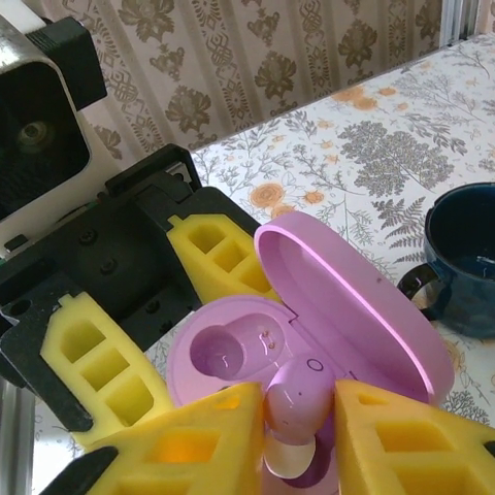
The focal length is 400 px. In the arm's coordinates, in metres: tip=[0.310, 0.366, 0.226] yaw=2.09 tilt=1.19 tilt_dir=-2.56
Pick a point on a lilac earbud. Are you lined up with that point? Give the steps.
Lilac earbud: at (298, 401)
Spot straight below the gripper: (298, 400)
Offset right in the image: about 0.002 m
Offset up in the image: about -0.003 m
Image right, in the arm's axes = (cos(yaw), sin(yaw)) = (cos(2.09), sin(2.09)) = (-0.496, 0.868)
Image up, in the arm's axes = (-sin(yaw), cos(yaw)) = (-0.868, -0.496)
Move = offset right * image right + offset up * image up = 0.002 * (-0.496, 0.868) + (-0.003) * (-0.868, -0.496) = (0.002, 0.003) m
Goal = tip + move = (0.310, 0.366) + (0.002, 0.003) = (0.312, 0.369) m
Distance to move = sqrt(0.002^2 + 0.003^2) = 0.004 m
Lined up (within 0.02 m)? 0.004 < 0.02, so yes
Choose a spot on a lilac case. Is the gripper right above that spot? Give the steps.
Lilac case: at (342, 314)
Spot straight below the gripper: (298, 400)
Offset right in the image: about 0.012 m
Offset up in the image: about 0.028 m
Image right, in the arm's axes = (cos(yaw), sin(yaw)) = (cos(2.09), sin(2.09)) = (-0.496, 0.868)
Image up, in the arm's axes = (-sin(yaw), cos(yaw)) = (-0.868, -0.496)
Move = offset right * image right + offset up * image up = 0.012 * (-0.496, 0.868) + 0.028 * (-0.868, -0.496) = (-0.030, -0.003) m
Goal = tip + move = (0.310, 0.366) + (-0.030, -0.003) = (0.280, 0.363) m
Distance to move = sqrt((-0.030)^2 + (-0.003)^2) = 0.030 m
Lined up (within 0.02 m)? 0.030 >= 0.02, so no
